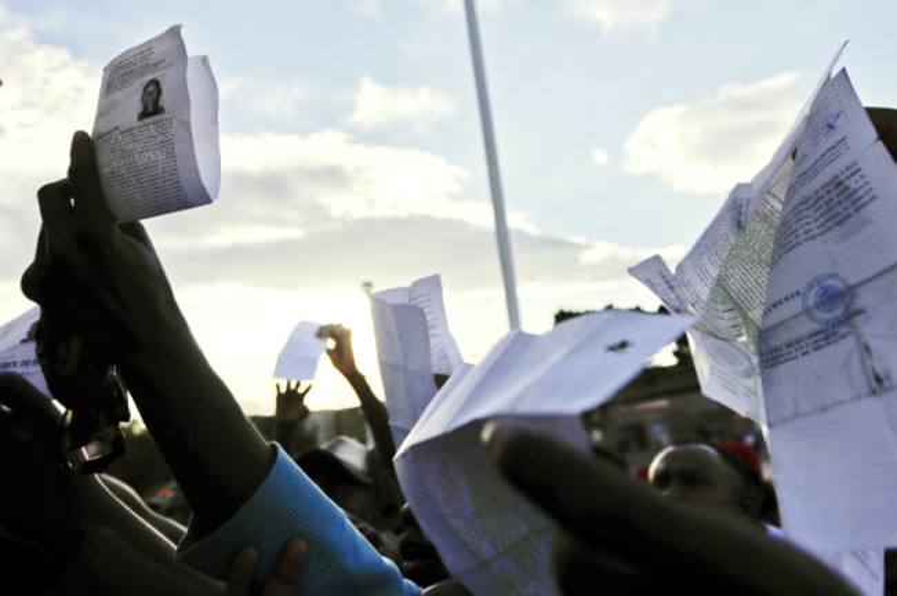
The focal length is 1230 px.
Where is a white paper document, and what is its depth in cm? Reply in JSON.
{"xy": [158, 130], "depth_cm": 112.4}
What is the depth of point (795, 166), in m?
1.203
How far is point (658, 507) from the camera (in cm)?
89.4
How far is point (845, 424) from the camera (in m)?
1.129
